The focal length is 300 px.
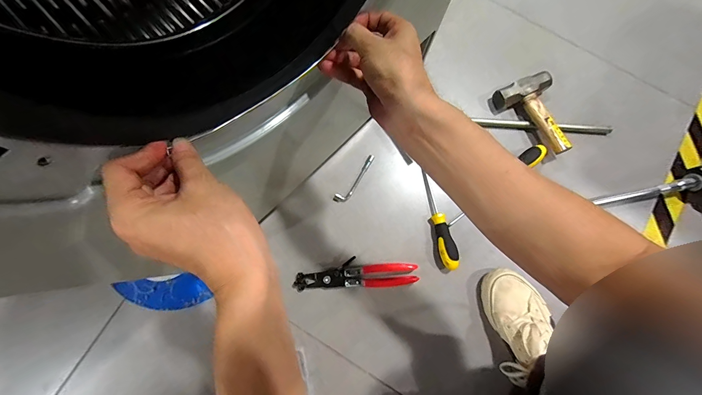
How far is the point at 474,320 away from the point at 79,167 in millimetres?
587

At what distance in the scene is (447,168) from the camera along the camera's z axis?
0.28 meters

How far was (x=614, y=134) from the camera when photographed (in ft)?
2.00

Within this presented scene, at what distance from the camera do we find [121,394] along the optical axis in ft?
1.73

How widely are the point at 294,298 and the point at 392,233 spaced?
0.22 m

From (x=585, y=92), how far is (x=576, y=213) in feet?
1.74

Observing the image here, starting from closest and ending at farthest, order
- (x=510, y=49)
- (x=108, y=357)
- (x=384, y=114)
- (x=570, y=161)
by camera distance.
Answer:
(x=384, y=114), (x=108, y=357), (x=570, y=161), (x=510, y=49)

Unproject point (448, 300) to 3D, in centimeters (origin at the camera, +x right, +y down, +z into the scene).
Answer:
(17.9, 18.8, 55.1)

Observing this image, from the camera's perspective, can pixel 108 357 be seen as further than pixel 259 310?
Yes

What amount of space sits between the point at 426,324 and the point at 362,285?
13.6cm

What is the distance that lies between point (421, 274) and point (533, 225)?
0.31m

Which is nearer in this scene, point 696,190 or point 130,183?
point 130,183

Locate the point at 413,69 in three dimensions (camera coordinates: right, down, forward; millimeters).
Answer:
(53, -109, 256)

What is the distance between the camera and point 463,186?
27.7 centimetres

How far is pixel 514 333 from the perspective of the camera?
49.8 cm

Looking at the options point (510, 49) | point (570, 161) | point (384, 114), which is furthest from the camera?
point (510, 49)

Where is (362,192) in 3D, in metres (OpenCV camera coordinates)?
(0.023, -0.010, 0.590)

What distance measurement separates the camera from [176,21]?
383 millimetres

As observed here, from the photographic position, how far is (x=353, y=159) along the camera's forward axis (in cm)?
59.2

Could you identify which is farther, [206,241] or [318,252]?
[318,252]

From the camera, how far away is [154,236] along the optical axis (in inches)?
7.25

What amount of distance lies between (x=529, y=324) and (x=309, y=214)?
0.42 metres

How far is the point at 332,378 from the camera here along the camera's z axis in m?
0.53
